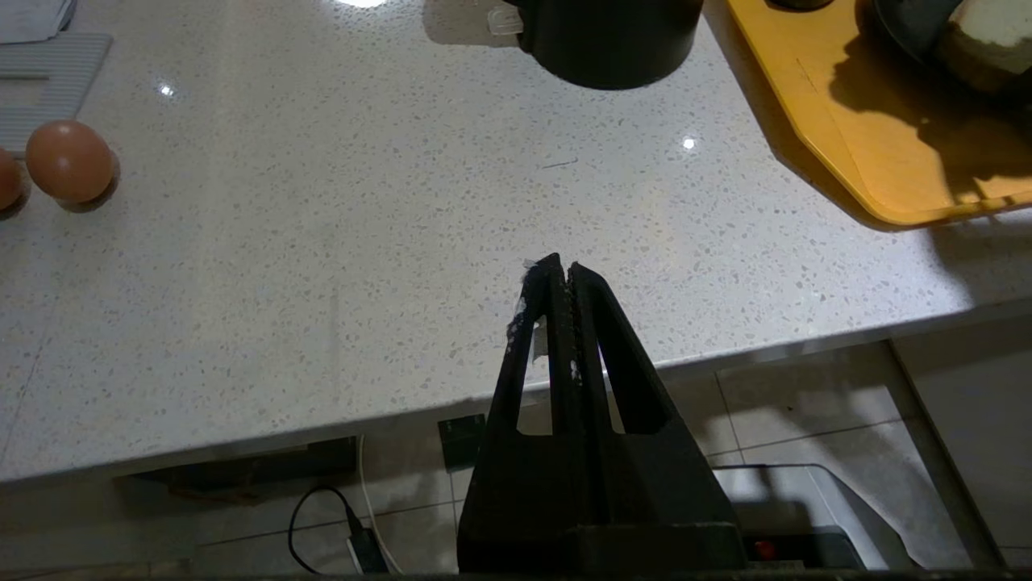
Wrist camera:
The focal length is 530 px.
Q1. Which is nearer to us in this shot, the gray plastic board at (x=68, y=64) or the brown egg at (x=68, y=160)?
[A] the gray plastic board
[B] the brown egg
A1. [B]

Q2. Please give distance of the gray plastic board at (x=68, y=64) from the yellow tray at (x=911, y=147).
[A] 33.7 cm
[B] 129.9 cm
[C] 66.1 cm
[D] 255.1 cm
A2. [C]

